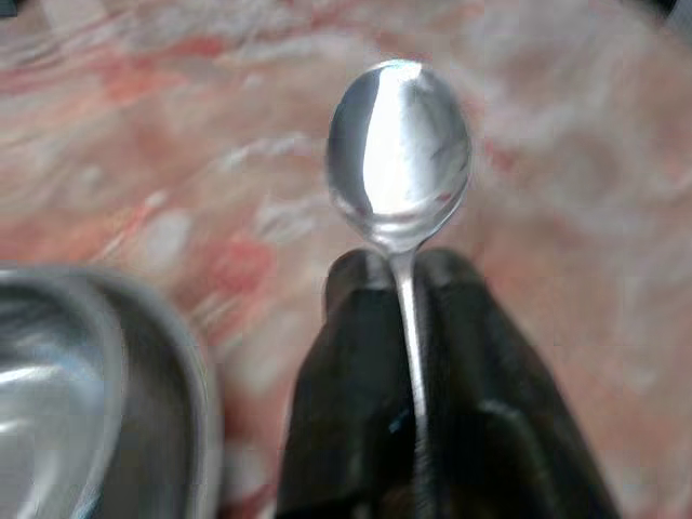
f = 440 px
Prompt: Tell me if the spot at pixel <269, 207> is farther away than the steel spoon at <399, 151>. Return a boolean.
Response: True

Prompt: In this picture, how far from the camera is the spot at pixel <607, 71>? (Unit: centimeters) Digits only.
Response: 25

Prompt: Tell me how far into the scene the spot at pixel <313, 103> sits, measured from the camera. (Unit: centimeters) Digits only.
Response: 26

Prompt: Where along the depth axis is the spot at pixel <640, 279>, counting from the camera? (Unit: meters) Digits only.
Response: 0.16

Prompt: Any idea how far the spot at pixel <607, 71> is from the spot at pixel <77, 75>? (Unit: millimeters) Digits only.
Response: 355

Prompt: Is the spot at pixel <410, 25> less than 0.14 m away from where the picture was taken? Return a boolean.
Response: False

